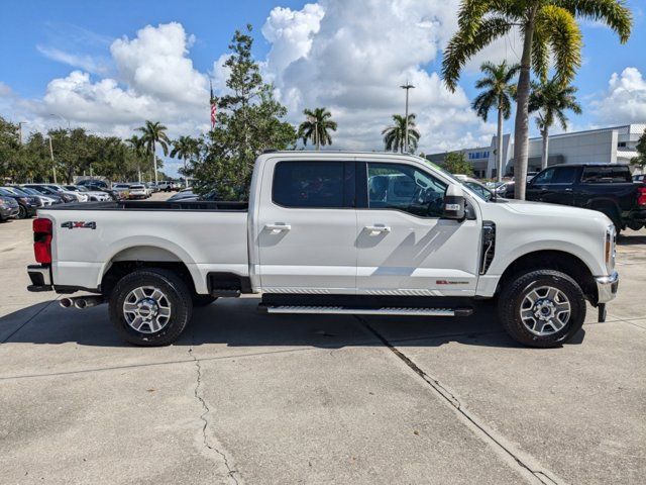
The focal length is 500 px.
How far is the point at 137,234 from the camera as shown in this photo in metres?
4.93

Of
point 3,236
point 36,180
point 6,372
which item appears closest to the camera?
point 6,372

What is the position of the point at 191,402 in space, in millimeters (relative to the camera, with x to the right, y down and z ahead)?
(-1028, 1249, 3932)

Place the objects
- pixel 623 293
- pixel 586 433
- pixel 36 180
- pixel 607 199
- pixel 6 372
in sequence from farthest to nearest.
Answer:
pixel 36 180, pixel 607 199, pixel 623 293, pixel 6 372, pixel 586 433

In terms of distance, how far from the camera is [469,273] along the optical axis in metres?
4.91

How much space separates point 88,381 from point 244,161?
823cm

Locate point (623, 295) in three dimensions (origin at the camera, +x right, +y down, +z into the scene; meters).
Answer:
(4.30, 0.76, 7.21)

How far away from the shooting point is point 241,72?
40.6 ft

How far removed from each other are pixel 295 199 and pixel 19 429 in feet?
9.62

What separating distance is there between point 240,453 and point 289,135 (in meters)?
10.3

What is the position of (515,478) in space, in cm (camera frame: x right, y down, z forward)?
(112, 137, 293)

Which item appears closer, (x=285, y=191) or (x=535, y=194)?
(x=285, y=191)

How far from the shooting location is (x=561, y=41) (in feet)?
46.1

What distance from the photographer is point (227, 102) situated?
41.3 feet

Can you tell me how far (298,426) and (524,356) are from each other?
2497 millimetres

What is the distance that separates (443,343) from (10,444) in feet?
12.7

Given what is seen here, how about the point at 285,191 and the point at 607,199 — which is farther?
the point at 607,199

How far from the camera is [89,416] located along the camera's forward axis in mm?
3713

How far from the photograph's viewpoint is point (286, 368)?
15.1 feet

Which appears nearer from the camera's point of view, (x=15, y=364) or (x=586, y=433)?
(x=586, y=433)

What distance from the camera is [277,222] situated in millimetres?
4891

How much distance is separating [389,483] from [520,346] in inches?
109

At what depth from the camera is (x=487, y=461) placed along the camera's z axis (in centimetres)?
311
